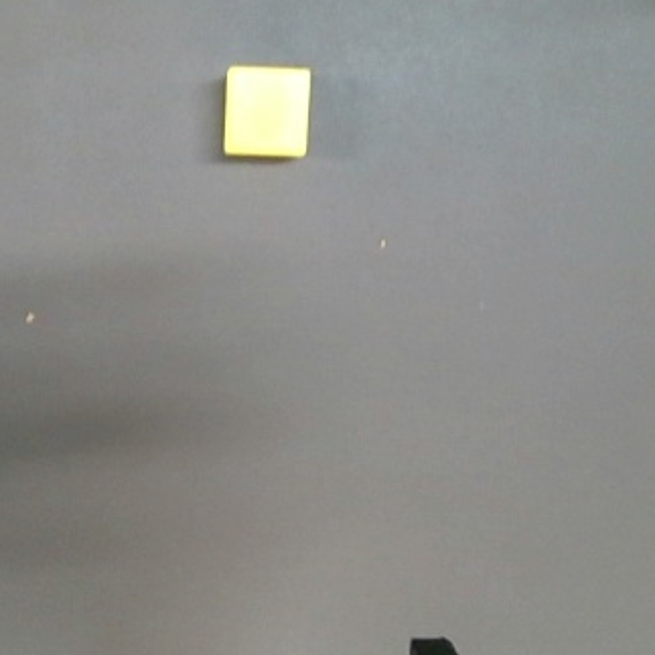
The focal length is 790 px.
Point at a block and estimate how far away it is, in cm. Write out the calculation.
Pixel: (270, 112)
Opposite edges: (266, 65), (266, 159)
Size in pixels = 159 - 65 = 94 px
Physical size: about 5.5 cm
Depth = focal length * physical size / size in pixels = 790 * 5.5 / 94 = 46.2 cm
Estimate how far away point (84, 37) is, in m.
0.495
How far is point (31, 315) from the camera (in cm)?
54.3
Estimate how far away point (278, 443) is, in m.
0.567
